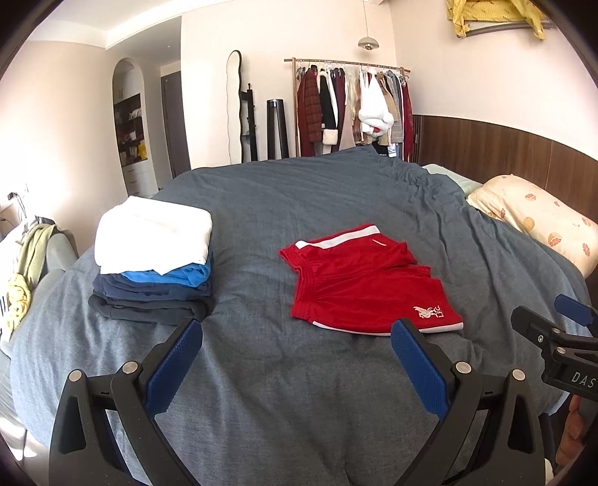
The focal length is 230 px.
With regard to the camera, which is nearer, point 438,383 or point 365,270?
point 438,383

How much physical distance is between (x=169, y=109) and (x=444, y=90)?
131.10 inches

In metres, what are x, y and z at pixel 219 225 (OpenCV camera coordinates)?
(-0.232, -0.084, 0.672)

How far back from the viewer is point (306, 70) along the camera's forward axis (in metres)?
1.324

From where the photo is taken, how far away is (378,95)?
51.17 inches

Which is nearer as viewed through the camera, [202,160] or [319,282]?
[319,282]

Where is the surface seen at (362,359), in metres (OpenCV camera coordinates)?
(0.088, 0.139, 0.275)

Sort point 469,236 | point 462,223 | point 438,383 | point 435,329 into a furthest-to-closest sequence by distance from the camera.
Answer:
point 462,223, point 469,236, point 435,329, point 438,383

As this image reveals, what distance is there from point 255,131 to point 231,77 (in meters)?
0.542

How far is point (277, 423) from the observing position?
190mm

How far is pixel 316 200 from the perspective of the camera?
0.816 meters

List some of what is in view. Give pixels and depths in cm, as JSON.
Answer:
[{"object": "bird badge", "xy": [428, 312], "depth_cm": 32.4}]

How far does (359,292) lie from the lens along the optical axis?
1.252 feet

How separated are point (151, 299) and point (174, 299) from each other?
0.047 meters

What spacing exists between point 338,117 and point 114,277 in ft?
5.327

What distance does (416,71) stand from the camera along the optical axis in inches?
48.92

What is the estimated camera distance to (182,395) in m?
0.205

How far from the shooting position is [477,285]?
1.196 feet
